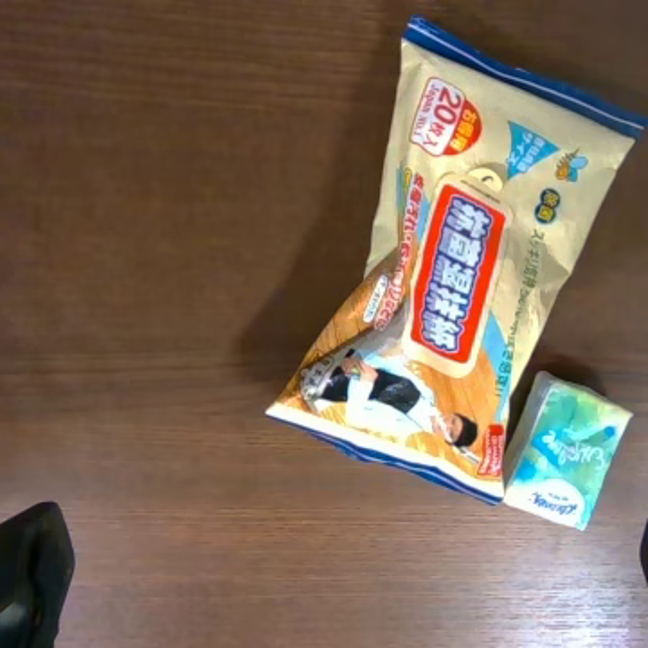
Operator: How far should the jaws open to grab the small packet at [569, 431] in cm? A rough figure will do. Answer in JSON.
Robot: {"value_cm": 6}
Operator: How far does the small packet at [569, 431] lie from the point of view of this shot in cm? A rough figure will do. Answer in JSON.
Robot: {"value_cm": 32}
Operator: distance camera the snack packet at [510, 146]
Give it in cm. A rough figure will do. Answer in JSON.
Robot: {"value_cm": 30}
